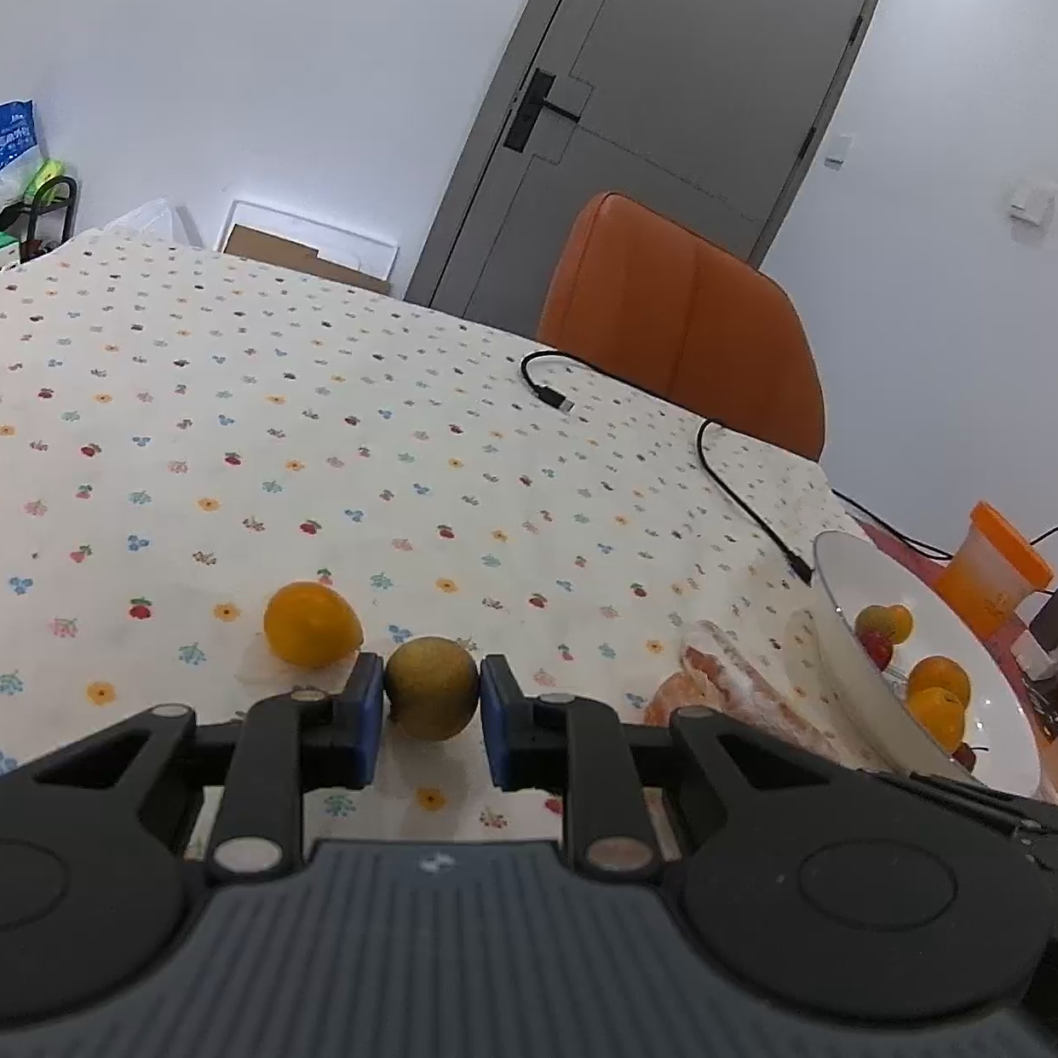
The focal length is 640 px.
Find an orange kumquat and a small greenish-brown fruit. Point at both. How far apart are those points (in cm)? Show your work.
Orange kumquat: at (312, 624), depth ≈ 16.9 cm
Small greenish-brown fruit: at (431, 688), depth ≈ 13.8 cm
Difference across the image ≈ 3.4 cm
Depth difference = 16.9 - 13.8 = 3.1 cm
Straight-line distance = √(difference across the image² + depth difference²) = √(3.4² + 3.1²) = 4.6 cm
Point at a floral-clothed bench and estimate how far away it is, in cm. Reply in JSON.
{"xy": [101, 428], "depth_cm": 22.7}
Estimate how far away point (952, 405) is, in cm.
87.4
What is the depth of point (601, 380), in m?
0.51
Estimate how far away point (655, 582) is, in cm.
28.1
